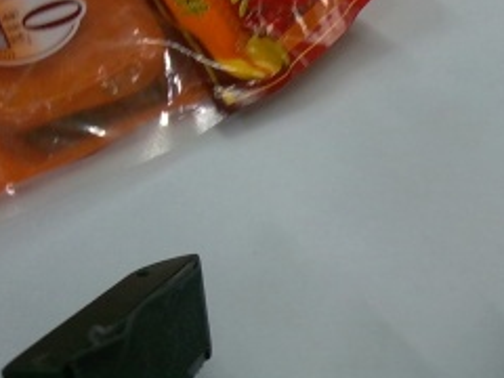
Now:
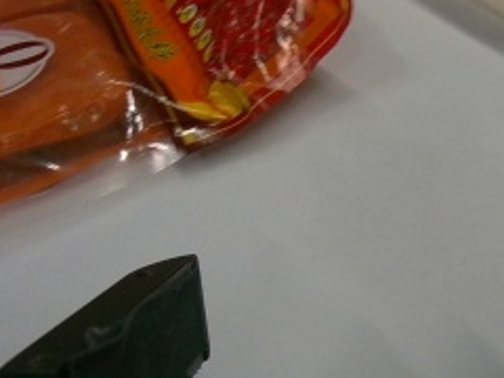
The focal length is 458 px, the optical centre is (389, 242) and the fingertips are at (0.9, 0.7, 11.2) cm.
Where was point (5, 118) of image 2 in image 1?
[45, 83]
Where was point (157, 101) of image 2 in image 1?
[194, 59]
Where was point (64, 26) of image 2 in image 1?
out of view
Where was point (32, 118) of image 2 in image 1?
[72, 82]
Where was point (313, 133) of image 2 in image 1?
[355, 90]
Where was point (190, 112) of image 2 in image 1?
[228, 70]
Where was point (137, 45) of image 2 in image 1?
[168, 0]
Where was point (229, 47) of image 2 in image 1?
out of view
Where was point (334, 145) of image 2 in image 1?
[377, 103]
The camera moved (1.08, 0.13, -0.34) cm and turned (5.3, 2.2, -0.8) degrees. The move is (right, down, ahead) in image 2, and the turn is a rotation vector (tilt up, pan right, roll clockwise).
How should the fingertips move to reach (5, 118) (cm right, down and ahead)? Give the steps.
In image 1: (45, 83)
Lens distortion: small
Without the rotation = (45, 83) rotated by (-5.3, -2.2, 0.8) degrees = (29, 120)
Disparity in x = 29 - 5 = 24 px
Pixels from centre = 29 - 389 = -360 px
Depth = (focal length * move right - pixels from centre * move ahead) / disparity = (458 * 1.08 - (-360) * (-0.34)) / 24 = (494.64 - 122.4) / 24 = 372.24 / 24 = 15.5 cm
Right of the camera ~ -13.2 cm
Down from the camera ~ -4.3 cm
From the fingertips = (right, down, depth) - fingertips = (-13.2, -4.3, 15.5) - (0.9, 0.7, 11.2) = (-14.1, -5.0, 4.3) cm
If I closed now, would that point be between the fingertips? no
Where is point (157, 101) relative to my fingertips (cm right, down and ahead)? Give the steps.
In image 1: (194, 59)
Lens distortion: small
Without the rotation = (194, 59) rotated by (-5.3, -2.2, 0.8) degrees = (182, 101)
Disparity in x = 182 - 157 = 25 px
Pixels from centre = 182 - 389 = -207 px
Depth = (focal length * move right - pixels from centre * move ahead) / disparity = (458 * 1.08 - (-207) * (-0.34)) / 25 = (494.64 - 70.38) / 25 = 424.26 / 25 = 17.0 cm
Right of the camera = (x - centre x) * depth / focal length = (157 - 389) * 17.0 / 458 = -8.6 cm
Down from the camera = (y - centre y) * depth / focal length = (101 - 242) * 17.0 / 458 = -5.2 cm
From the fingertips = (right, down, depth) - fingertips = (-8.6, -5.2, 17.0) - (0.9, 0.7, 11.2) = (-9.5, -5.9, 5.8) cm
If I closed now, would that point be between the fingertips? no
